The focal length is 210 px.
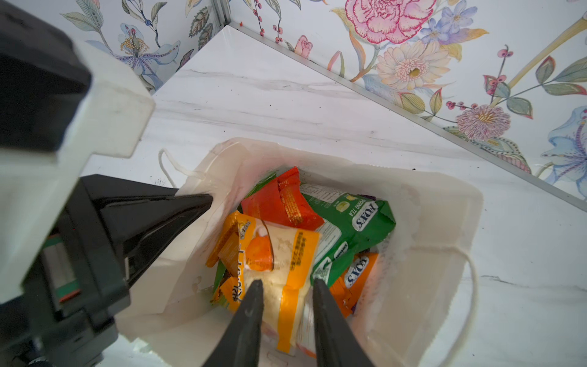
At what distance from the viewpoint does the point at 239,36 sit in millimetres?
592

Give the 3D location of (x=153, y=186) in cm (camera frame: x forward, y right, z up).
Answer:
(14.2, -9.2, -0.9)

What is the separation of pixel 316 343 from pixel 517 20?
50.7cm

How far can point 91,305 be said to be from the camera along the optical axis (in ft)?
0.280

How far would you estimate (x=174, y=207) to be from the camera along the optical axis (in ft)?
0.463

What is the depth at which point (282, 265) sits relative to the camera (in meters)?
0.158

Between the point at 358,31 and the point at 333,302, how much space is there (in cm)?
53.0

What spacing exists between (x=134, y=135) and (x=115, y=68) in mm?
22

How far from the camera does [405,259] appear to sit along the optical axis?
18.0 centimetres

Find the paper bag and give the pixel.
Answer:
(429,222)

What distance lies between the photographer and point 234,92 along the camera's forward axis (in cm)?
52.0

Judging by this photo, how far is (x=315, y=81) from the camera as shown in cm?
53.3

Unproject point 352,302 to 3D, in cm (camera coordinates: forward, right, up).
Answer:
(20.9, 6.8, -12.3)

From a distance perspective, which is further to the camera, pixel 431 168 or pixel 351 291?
pixel 431 168

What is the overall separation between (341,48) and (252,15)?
0.901 ft

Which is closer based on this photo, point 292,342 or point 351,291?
point 292,342

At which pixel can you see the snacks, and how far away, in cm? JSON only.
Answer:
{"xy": [346, 228], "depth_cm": 21.5}

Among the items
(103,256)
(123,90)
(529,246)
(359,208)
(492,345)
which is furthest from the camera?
(529,246)

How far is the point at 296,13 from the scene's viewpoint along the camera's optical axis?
50.7 centimetres
